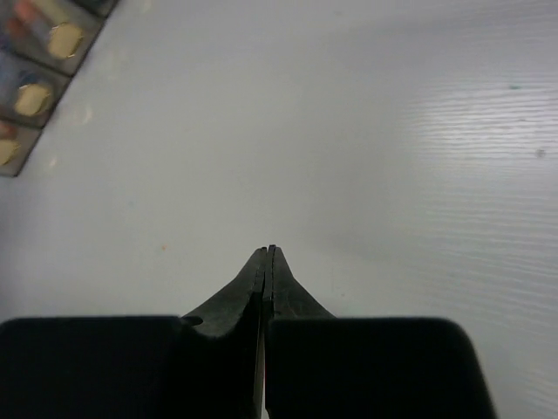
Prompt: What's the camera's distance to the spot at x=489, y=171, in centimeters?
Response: 22.3

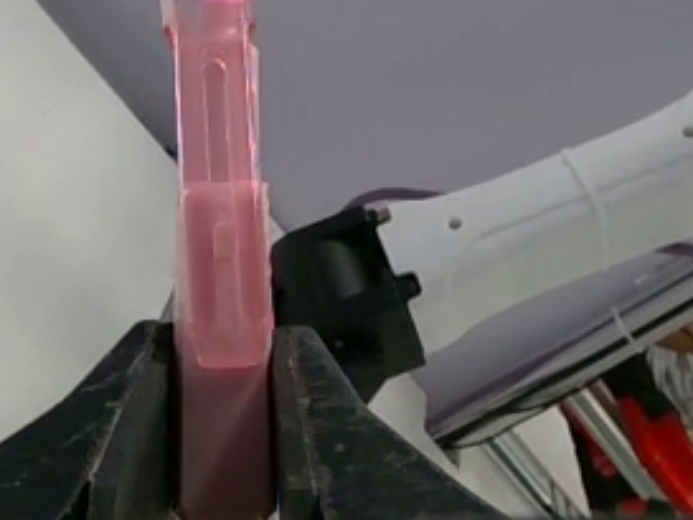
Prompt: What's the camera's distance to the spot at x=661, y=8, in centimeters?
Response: 74.6

